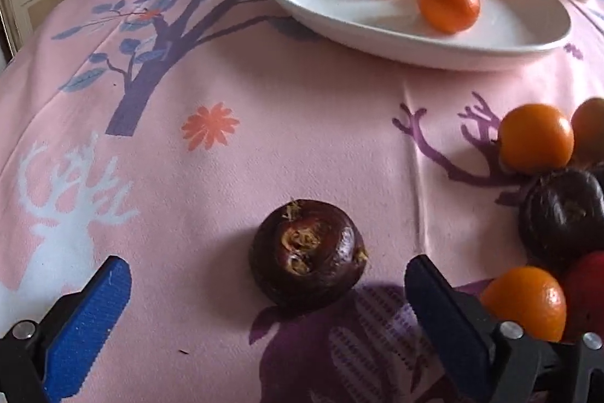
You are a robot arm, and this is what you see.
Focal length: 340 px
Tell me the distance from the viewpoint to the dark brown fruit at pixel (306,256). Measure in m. ~0.105 m
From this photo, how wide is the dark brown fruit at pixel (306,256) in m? ~0.038 m
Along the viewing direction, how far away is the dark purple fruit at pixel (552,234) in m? ~0.094 m
